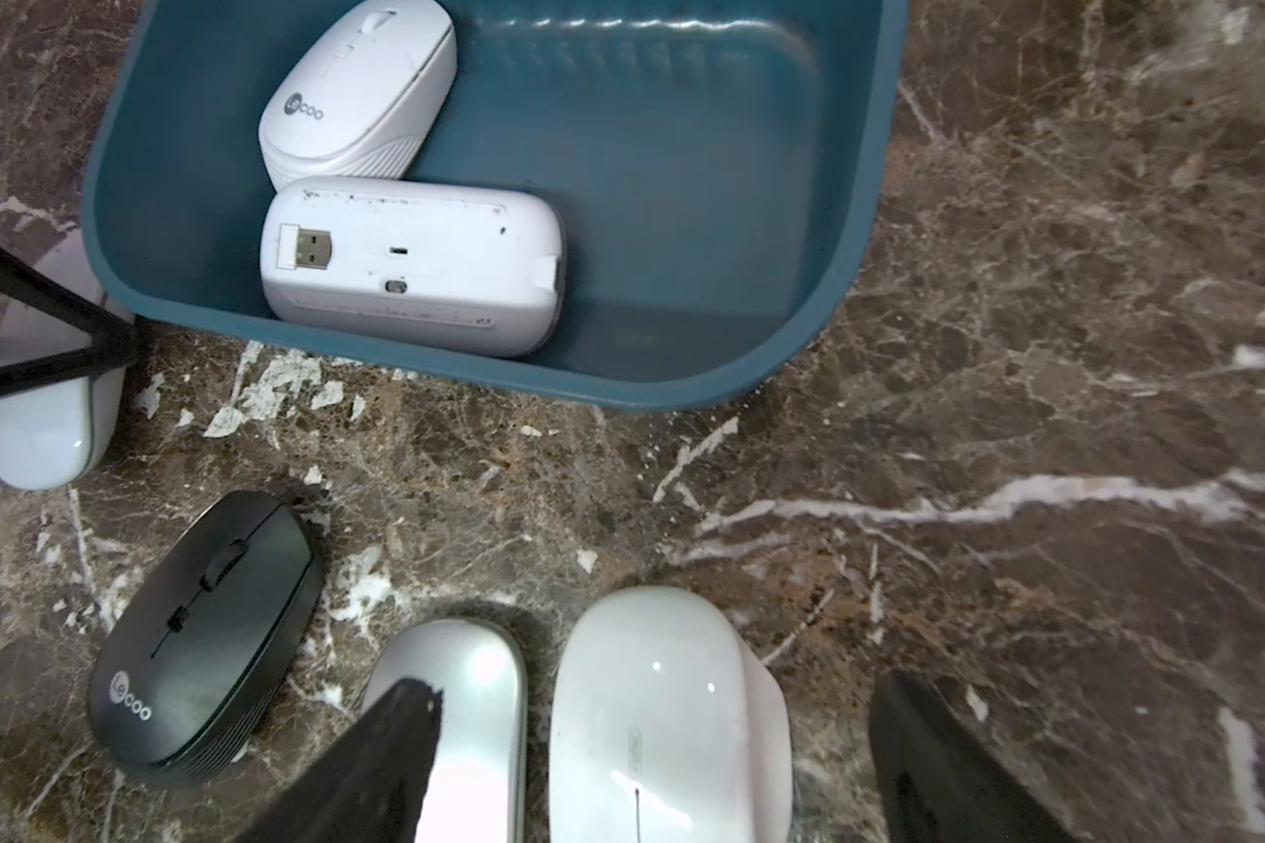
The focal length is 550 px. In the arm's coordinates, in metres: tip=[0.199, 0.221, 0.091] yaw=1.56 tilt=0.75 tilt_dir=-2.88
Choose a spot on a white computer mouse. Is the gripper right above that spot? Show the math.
White computer mouse: at (669, 745)
Spot straight below the gripper: (699, 654)
Offset right in the image ≈ -0.007 m
Offset up in the image ≈ -0.020 m
Image right, in the arm's axes = (cos(yaw), sin(yaw)) = (cos(1.56), sin(1.56)) = (0.011, 1.000)
Image up, in the arm's axes = (-sin(yaw), cos(yaw)) = (-1.000, 0.011)
Move = offset right × image right + offset up × image up = -0.007 × (0.011, 1.000) + (-0.020) × (-1.000, 0.011) = (0.020, -0.007) m
New position = tip + move = (0.199, 0.221) + (0.020, -0.007) = (0.219, 0.214) m
Distance to move = √(0.020² + (-0.007)²) = 0.021 m
Lined up (within 0.02 m)? 0.021 ≥ 0.02, so no
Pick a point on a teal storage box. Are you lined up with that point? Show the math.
Teal storage box: at (680, 48)
Spot straight below the gripper: (699, 654)
Offset right in the image ≈ -0.005 m
Offset up in the image ≈ 0.202 m
Image right, in the arm's axes = (cos(yaw), sin(yaw)) = (cos(1.56), sin(1.56)) = (0.011, 1.000)
Image up, in the arm's axes = (-sin(yaw), cos(yaw)) = (-1.000, 0.011)
Move = offset right × image right + offset up × image up = -0.005 × (0.011, 1.000) + 0.202 × (-1.000, 0.011) = (-0.202, -0.003) m
New position = tip + move = (0.199, 0.221) + (-0.202, -0.003) = (-0.003, 0.218) m
Distance to move = √((-0.202)² + (-0.003)²) = 0.202 m
Lined up (within 0.02 m)? 0.202 ≥ 0.02, so no
